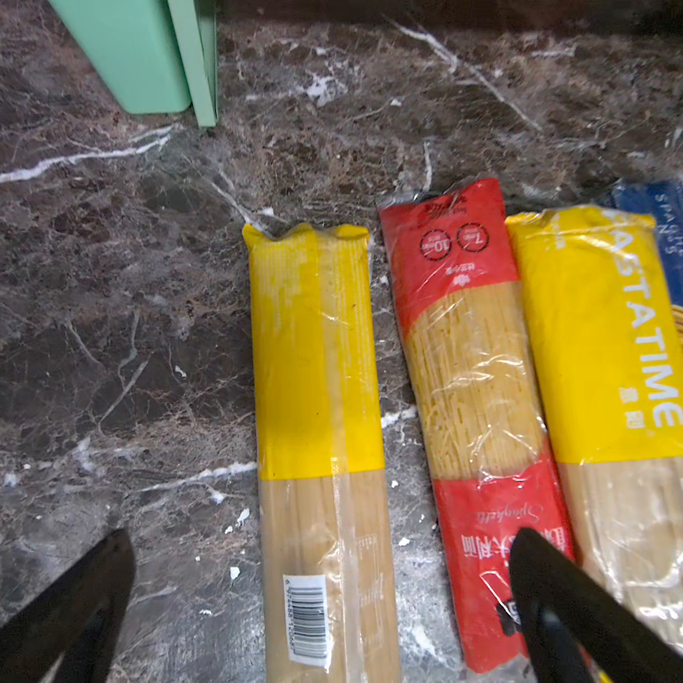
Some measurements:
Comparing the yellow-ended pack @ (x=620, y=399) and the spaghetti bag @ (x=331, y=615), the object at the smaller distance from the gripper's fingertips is the spaghetti bag.
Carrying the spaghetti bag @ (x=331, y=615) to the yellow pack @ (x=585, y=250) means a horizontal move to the right in the frame.
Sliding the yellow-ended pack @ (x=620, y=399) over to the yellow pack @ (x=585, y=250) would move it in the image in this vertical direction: up.
